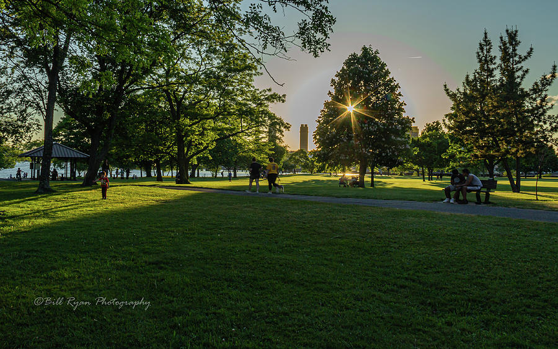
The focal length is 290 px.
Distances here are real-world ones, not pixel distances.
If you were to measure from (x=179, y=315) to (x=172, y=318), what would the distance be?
0.11 m

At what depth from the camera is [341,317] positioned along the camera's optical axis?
329 cm

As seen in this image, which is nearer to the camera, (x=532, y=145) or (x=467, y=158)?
(x=532, y=145)

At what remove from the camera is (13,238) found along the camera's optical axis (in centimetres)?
586

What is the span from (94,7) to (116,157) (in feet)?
96.4

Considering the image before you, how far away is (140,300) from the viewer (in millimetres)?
3568

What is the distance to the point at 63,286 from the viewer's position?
3.82 meters

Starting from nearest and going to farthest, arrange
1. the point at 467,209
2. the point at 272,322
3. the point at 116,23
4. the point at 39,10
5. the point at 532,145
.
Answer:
the point at 272,322 < the point at 39,10 < the point at 116,23 < the point at 467,209 < the point at 532,145

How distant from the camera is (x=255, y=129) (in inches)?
1241

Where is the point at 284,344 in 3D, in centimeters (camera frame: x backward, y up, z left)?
(-278, -165, -5)

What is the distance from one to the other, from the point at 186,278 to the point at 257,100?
1046 inches

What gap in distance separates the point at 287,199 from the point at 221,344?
1076 centimetres

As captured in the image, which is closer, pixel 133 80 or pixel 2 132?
pixel 133 80

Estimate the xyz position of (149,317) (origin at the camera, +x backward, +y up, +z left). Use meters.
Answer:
(-3.20, -1.59, 1.45)

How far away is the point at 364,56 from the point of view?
3095 cm

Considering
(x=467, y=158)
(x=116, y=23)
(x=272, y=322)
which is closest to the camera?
(x=272, y=322)

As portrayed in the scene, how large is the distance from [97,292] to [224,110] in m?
25.9

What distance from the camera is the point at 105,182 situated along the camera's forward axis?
12.9m

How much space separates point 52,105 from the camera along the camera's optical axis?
1599 cm

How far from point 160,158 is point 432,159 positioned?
4770 cm

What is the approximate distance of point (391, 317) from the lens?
11.0 ft

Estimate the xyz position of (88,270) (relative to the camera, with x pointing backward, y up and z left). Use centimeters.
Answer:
(-434, -145, 287)
